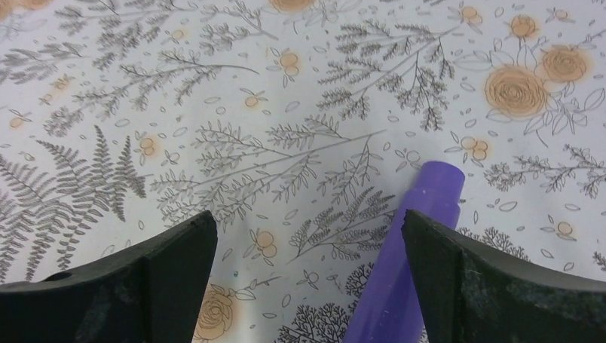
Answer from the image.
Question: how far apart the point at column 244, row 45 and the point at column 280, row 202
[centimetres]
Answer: 12.7

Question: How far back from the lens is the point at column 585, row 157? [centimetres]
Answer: 19.7

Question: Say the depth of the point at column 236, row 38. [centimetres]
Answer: 25.3

